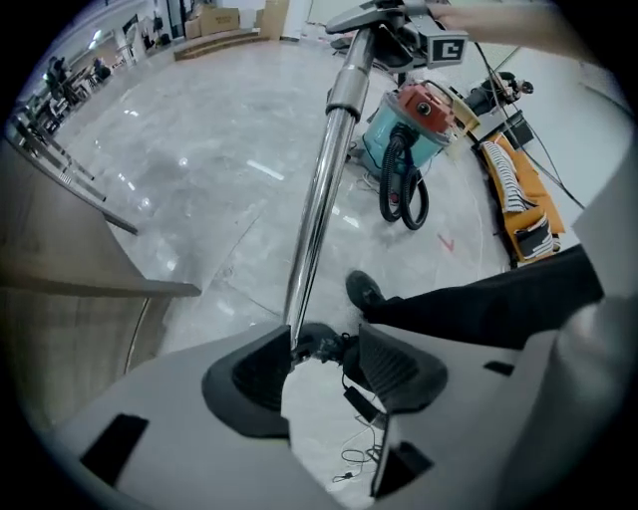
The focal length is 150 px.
**Camera distance of the spot at pixel <389, 232> (centimetres)? Roughly is fine.**
approx. 61 cm

**Camera distance of the spot at pixel <376, 268> (centimetres)? Roughly is fine.**
approx. 56 cm

**Next: the spot at pixel <224, 252> or the spot at pixel <248, 148>, which is closer to the camera?**
the spot at pixel <224, 252>

